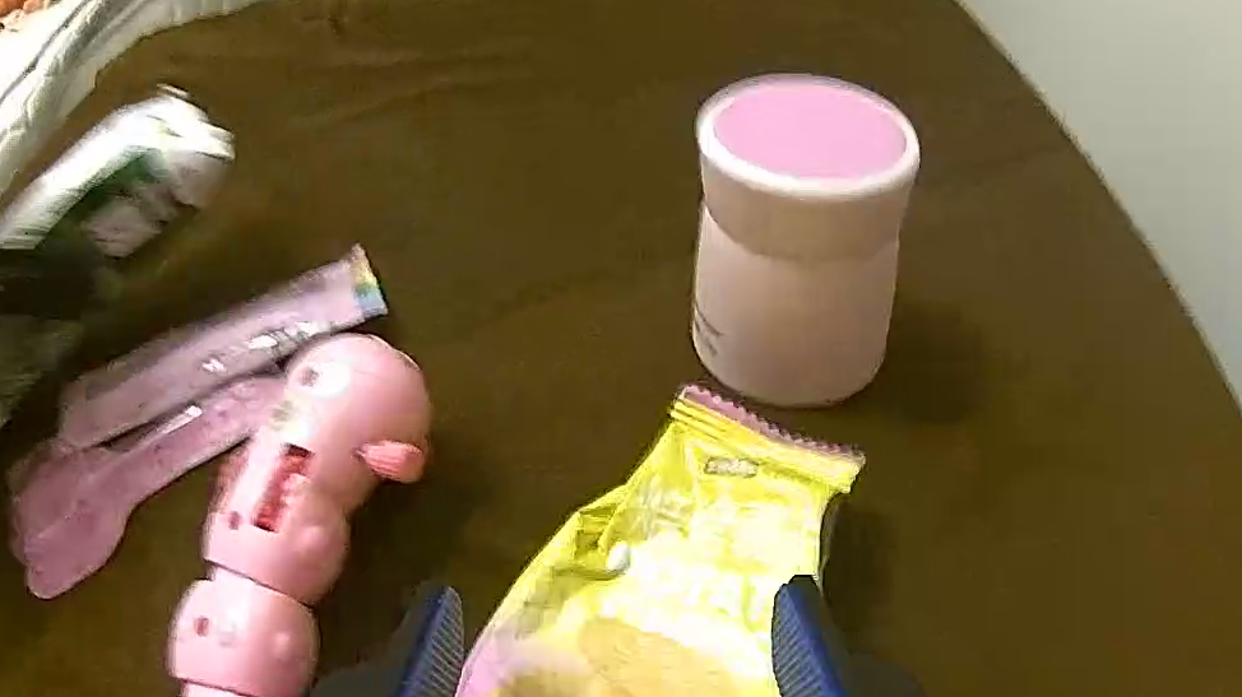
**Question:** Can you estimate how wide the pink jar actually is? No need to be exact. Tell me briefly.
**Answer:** Something like 4 cm.

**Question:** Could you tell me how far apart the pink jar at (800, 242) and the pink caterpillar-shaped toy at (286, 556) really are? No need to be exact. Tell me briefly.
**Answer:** It comes to 12 cm.

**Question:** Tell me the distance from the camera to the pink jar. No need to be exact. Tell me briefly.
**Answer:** It's 15 cm away.

